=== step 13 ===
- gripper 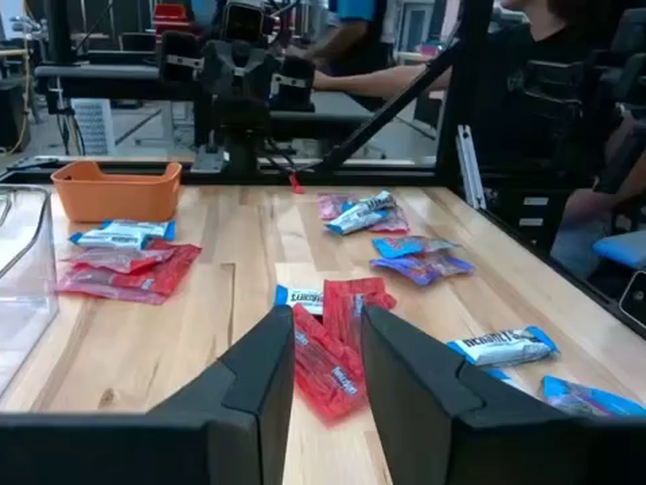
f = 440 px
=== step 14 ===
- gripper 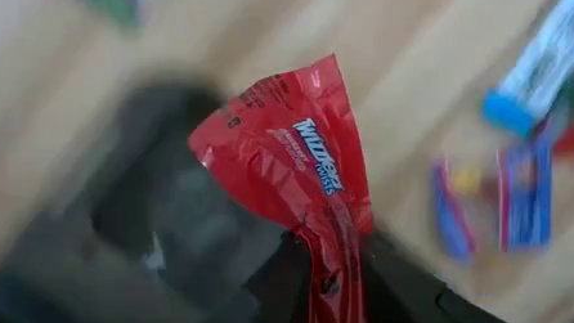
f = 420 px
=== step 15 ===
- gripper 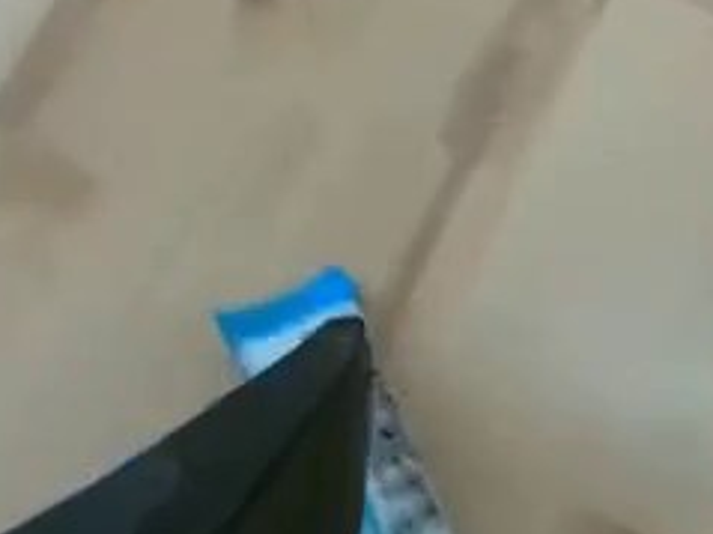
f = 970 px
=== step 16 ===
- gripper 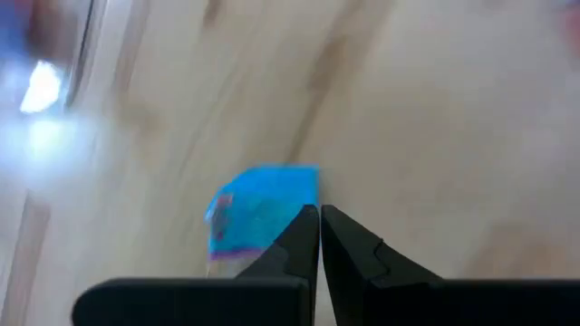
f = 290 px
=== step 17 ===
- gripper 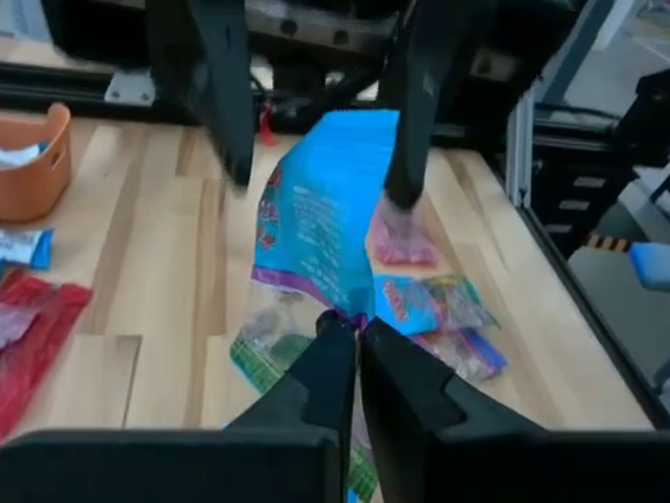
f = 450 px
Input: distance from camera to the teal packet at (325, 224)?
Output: ~10.8 cm
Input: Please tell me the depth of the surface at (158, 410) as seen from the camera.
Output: ~26.9 cm
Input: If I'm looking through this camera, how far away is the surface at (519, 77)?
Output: ~18.8 cm
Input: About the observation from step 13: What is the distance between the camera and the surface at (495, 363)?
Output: ~35.3 cm
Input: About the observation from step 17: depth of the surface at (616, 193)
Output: ~64.9 cm
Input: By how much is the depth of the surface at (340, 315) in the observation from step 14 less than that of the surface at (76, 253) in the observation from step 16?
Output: 10.9 cm
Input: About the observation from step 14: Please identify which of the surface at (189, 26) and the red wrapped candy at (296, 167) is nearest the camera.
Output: the red wrapped candy at (296, 167)
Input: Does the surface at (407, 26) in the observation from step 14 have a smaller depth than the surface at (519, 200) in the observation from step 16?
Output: no
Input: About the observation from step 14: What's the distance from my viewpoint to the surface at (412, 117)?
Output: ~25.5 cm
